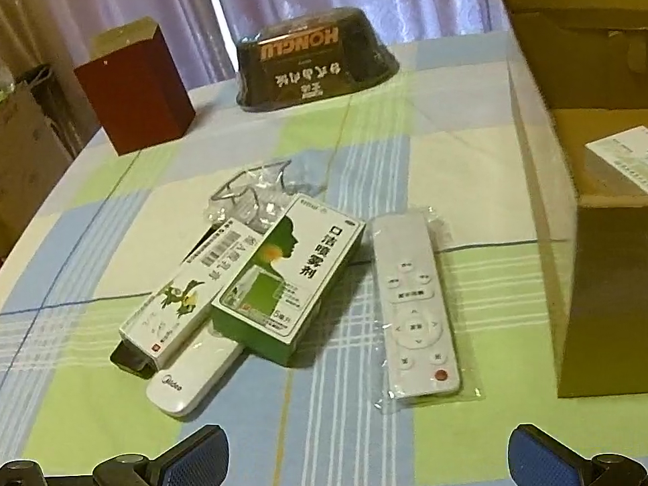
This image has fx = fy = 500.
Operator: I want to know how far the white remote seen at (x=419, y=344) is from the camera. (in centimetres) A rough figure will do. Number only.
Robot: 29
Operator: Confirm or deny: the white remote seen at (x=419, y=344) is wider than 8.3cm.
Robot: no
